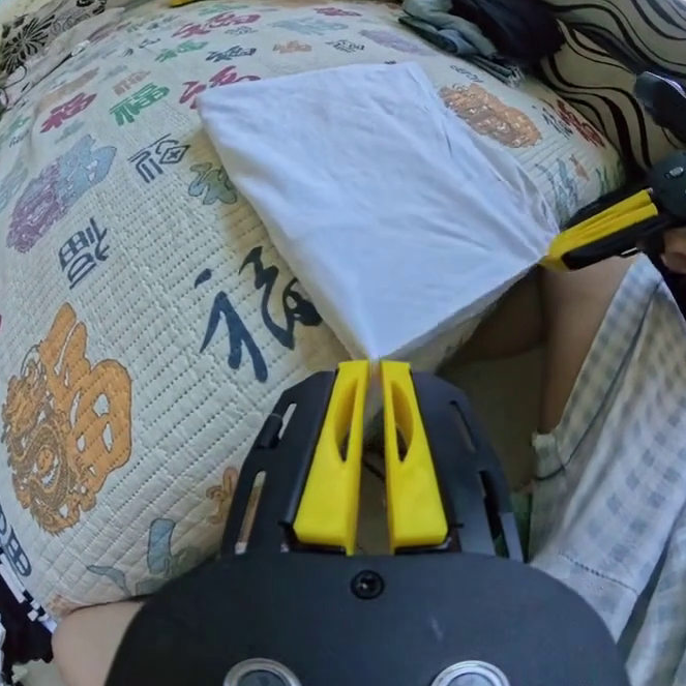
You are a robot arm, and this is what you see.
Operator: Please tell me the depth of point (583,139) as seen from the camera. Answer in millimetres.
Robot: ~465 mm
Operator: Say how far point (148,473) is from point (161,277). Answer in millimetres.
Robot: ~176 mm
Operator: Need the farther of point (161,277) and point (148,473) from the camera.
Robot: point (161,277)
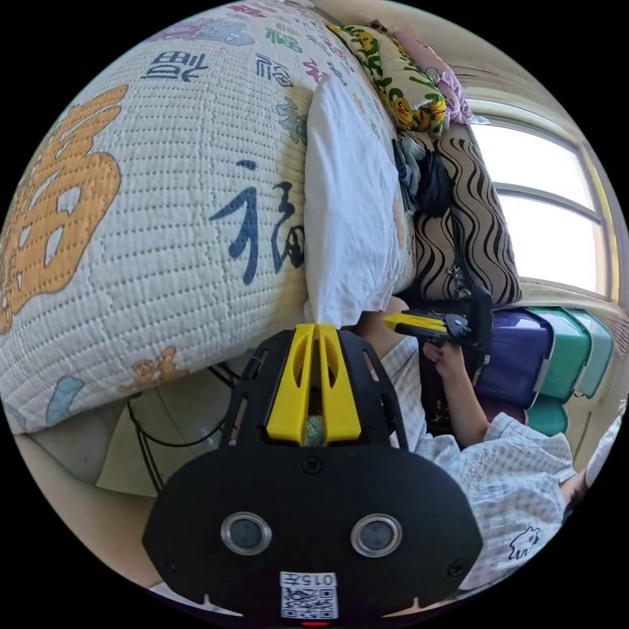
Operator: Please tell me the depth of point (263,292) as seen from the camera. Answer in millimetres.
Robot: ~164 mm
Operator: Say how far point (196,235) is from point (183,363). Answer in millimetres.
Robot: ~99 mm
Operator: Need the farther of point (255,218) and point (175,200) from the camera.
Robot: point (255,218)
